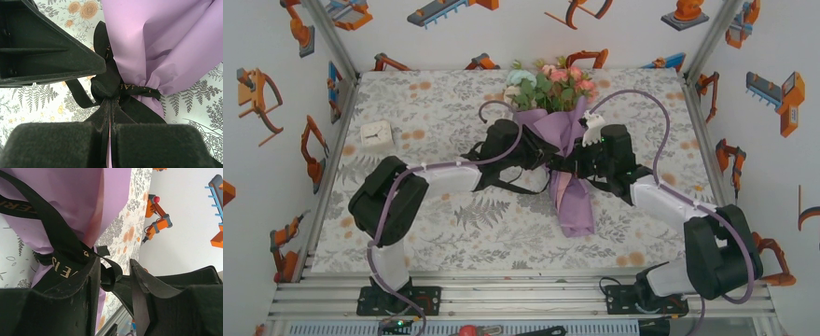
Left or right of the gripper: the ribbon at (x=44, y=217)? left
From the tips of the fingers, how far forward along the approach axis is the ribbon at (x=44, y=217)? around 17 mm
